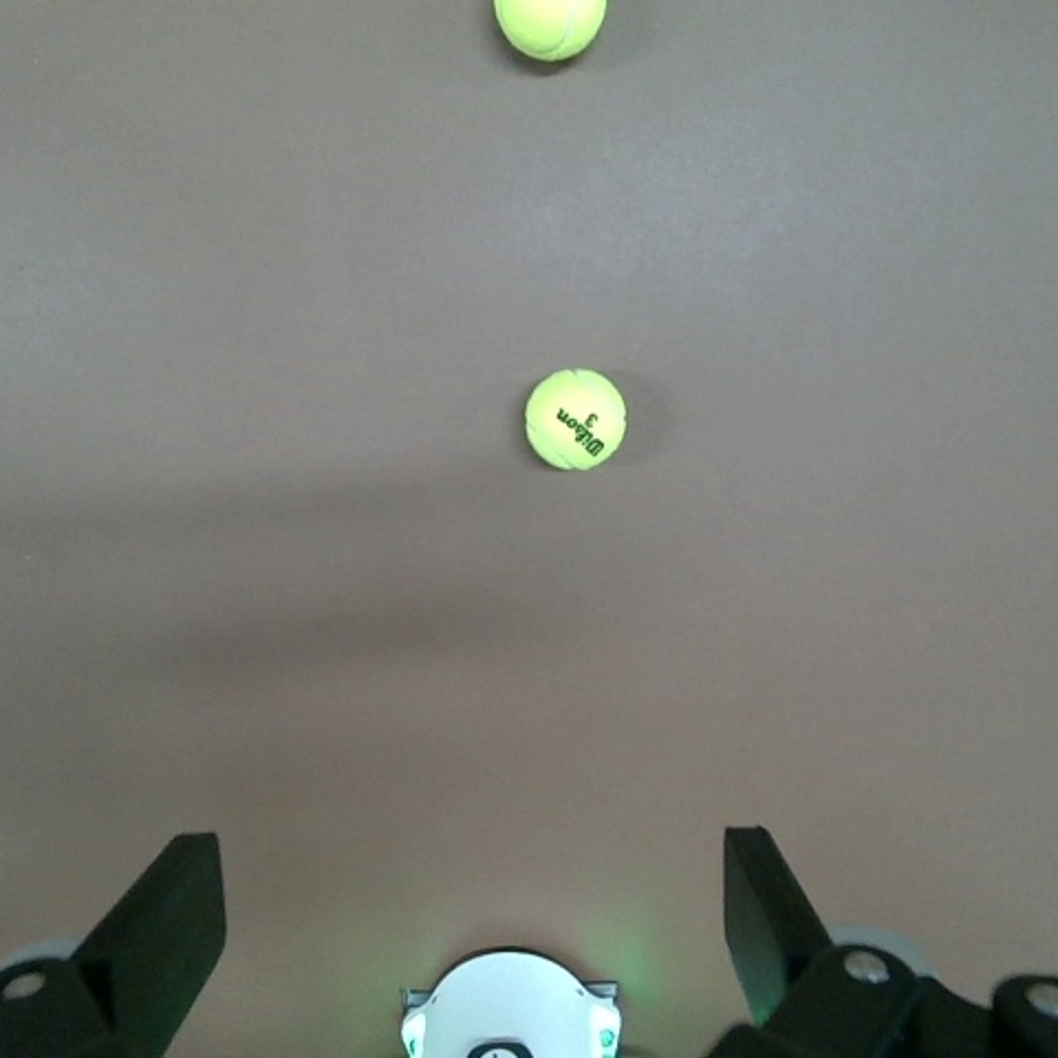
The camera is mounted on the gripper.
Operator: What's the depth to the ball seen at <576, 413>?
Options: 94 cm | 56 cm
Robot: 56 cm
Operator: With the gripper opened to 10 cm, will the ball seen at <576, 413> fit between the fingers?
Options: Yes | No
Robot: Yes
